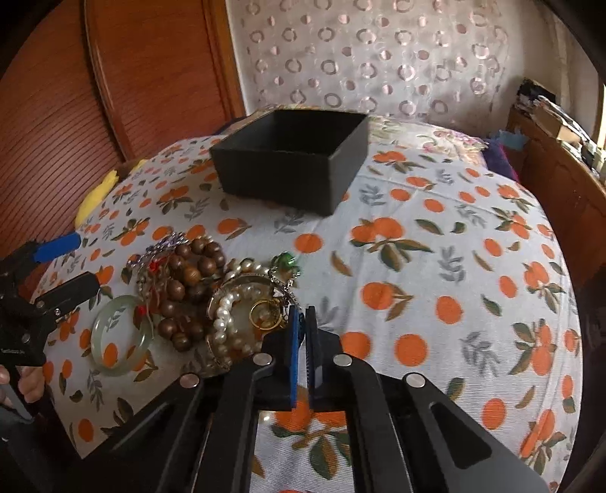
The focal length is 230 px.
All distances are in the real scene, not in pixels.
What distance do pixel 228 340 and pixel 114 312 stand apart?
0.414ft

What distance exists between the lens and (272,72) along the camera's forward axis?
5.396 feet

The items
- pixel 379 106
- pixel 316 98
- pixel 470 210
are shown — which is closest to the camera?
pixel 470 210

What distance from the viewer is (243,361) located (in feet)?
0.246

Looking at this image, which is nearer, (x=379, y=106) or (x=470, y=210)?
(x=470, y=210)

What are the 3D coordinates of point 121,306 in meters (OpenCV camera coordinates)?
(-0.160, 0.044, 0.157)

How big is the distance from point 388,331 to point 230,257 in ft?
0.422

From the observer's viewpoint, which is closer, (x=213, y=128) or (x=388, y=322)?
(x=388, y=322)

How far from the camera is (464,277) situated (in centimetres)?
14.4

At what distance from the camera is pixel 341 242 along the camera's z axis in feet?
0.583

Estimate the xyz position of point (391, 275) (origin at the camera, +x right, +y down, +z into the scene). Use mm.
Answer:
(63, 13, 154)

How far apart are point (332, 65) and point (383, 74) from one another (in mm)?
425

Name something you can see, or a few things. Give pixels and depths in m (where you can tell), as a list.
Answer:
- orange-print cloth (435,265): 0.154 m
- gold ring (265,314)
- open black box (291,167): 0.173 m
- thin chain (289,290)

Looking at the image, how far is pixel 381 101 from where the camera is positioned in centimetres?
157.3

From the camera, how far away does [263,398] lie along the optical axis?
6.4 centimetres

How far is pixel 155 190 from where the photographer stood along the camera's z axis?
278 millimetres

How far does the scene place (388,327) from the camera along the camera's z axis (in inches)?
5.14

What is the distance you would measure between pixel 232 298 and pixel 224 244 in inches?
2.55
